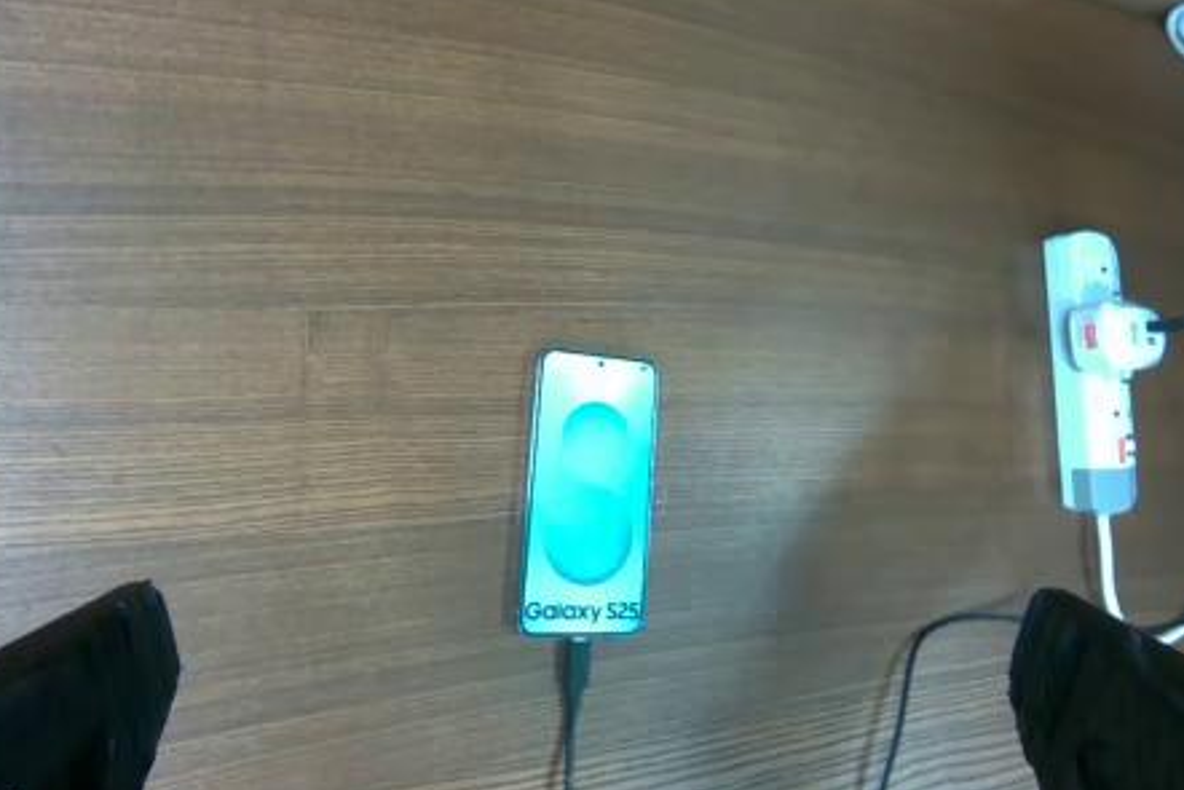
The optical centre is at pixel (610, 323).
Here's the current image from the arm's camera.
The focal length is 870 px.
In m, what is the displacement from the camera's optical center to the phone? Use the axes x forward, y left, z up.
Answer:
(0.462, 0.006, -0.036)
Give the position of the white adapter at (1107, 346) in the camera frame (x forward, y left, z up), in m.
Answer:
(0.594, -0.345, -0.016)
